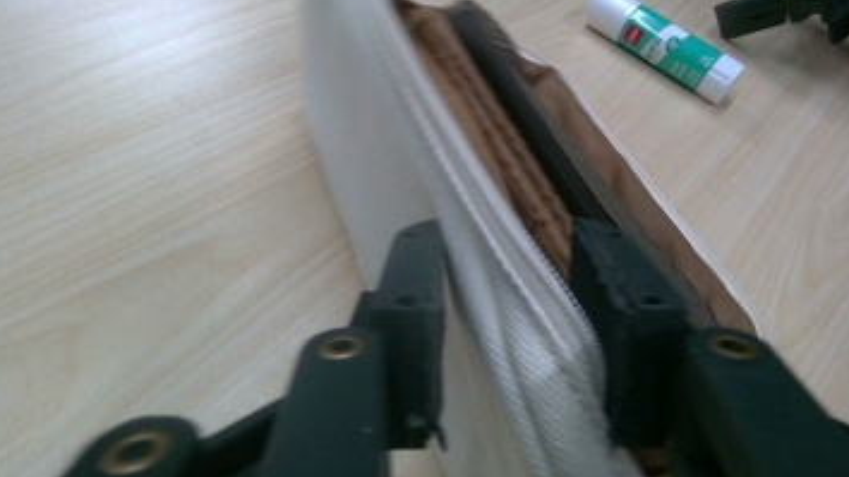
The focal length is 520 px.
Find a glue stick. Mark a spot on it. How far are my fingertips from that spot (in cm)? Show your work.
Where the fingertips would meet: pixel (502, 264), depth ≈ 11.4 cm
Glue stick: pixel (622, 20), depth ≈ 31.0 cm
Forward = object depth − fingertip depth = 31.0 − 11.4 = 19.6 cm
Right of the fingertips ≈ 8.8 cm
Down from the fingertips ≈ -13.3 cm
Straight-line distance = √(forward² + right² + down²) = √(19.6² + 8.8² + (-13.3)²) = 25.3 cm
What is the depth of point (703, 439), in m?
0.066
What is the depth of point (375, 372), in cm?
6.6
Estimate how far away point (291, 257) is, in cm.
20.0
